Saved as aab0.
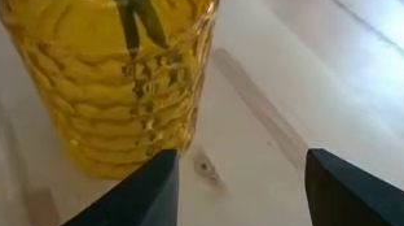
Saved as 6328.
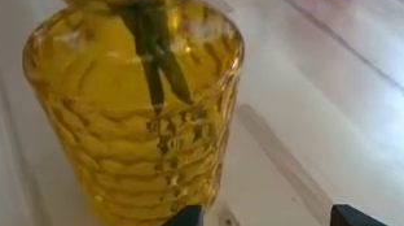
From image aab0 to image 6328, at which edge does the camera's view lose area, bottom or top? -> bottom
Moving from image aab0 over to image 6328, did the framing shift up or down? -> up
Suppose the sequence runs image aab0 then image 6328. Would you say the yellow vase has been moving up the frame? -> no
